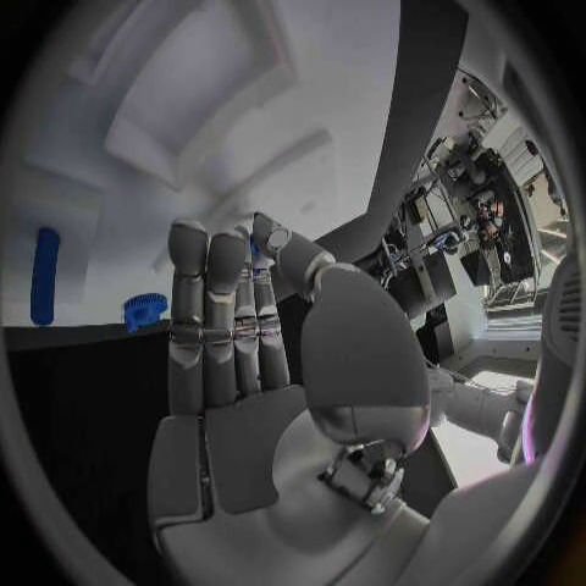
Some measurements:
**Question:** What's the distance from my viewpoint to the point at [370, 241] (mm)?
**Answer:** 410

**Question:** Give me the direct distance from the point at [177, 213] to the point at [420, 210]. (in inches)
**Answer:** 55.0

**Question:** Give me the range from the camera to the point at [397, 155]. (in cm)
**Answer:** 12.9

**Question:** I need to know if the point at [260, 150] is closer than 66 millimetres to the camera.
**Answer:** no

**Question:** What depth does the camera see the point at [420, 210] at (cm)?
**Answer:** 91.4

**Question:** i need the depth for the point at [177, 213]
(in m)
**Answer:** 0.099

